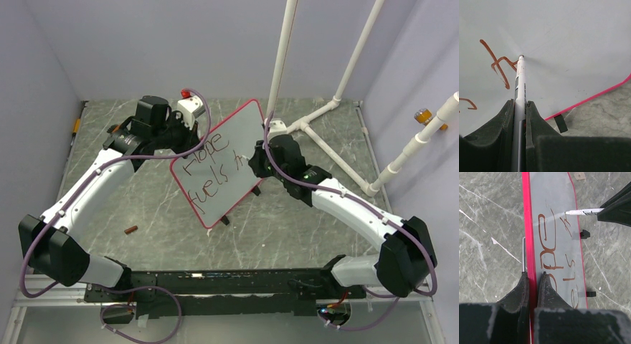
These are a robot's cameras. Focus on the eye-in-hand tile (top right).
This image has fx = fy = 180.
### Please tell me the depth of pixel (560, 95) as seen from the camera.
It's roughly 251 mm from the lens.

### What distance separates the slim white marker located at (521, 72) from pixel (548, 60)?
Roughly 45 mm.

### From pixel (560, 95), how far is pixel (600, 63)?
~67 mm

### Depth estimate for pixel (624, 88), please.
It's roughly 300 mm from the lens.

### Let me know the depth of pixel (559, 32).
Pixel (559, 32) sits about 173 mm away.

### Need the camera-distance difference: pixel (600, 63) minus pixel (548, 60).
32 mm, approximately.

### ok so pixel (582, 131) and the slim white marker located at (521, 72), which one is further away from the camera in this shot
Farther: pixel (582, 131)

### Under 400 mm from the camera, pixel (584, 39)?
yes

